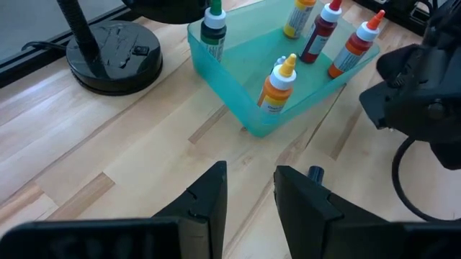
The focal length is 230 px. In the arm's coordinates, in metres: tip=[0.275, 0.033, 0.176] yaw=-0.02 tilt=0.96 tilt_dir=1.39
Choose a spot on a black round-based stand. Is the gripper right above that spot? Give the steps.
Black round-based stand: at (112, 58)
Going straight down, the gripper lands at: (207, 237)
Error right in the image: about -0.149 m
Error up in the image: about 0.215 m
Image right, in the arm's axes = (cos(yaw), sin(yaw)) = (cos(-0.02), sin(-0.02)) = (1.000, -0.020)
Image up, in the arm's axes = (-sin(yaw), cos(yaw)) = (0.020, 1.000)
Move = error right * image right + error up * image up = -0.149 * (1.000, -0.020) + 0.215 * (0.020, 1.000) = (-0.145, 0.218) m
Target = tip + move = (0.275, 0.033) + (-0.145, 0.218) = (0.130, 0.251) m
Distance to move = sqrt((-0.145)^2 + 0.218^2) = 0.262 m
Lined up (within 0.02 m)? 0.262 >= 0.02, so no
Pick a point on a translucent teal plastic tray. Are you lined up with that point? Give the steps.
Translucent teal plastic tray: at (238, 68)
Going straight down, the gripper lands at: (207, 237)
Error right in the image: about 0.032 m
Error up in the image: about 0.255 m
Image right, in the arm's axes = (cos(yaw), sin(yaw)) = (cos(-0.02), sin(-0.02)) = (1.000, -0.020)
Image up, in the arm's axes = (-sin(yaw), cos(yaw)) = (0.020, 1.000)
Move = error right * image right + error up * image up = 0.032 * (1.000, -0.020) + 0.255 * (0.020, 1.000) = (0.037, 0.254) m
Target = tip + move = (0.275, 0.033) + (0.037, 0.254) = (0.312, 0.287) m
Distance to move = sqrt(0.037^2 + 0.254^2) = 0.257 m
Lined up (within 0.02 m)? 0.257 >= 0.02, so no
